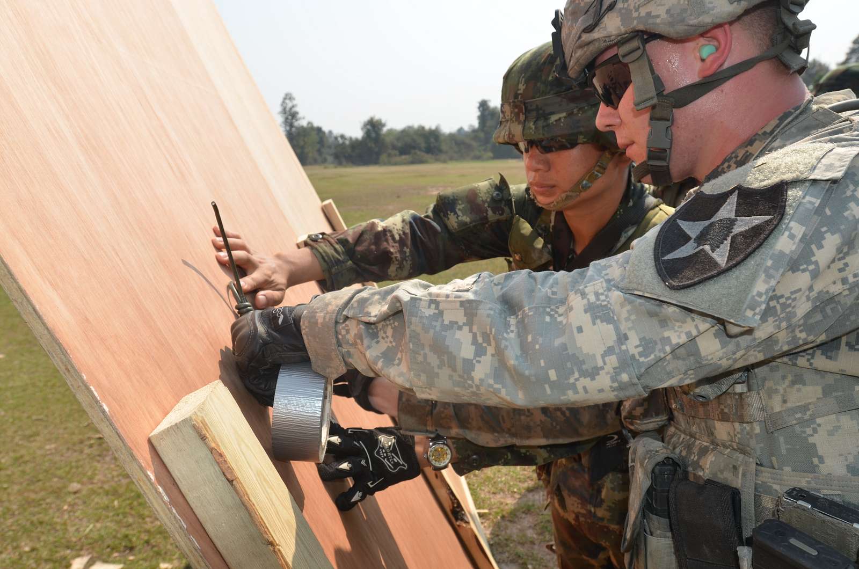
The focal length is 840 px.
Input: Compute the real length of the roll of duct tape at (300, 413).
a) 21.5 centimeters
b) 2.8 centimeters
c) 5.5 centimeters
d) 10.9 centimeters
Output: d)
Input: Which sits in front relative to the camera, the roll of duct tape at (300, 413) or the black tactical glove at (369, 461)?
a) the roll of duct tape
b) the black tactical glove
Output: a)
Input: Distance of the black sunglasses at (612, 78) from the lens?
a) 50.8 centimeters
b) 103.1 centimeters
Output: b)
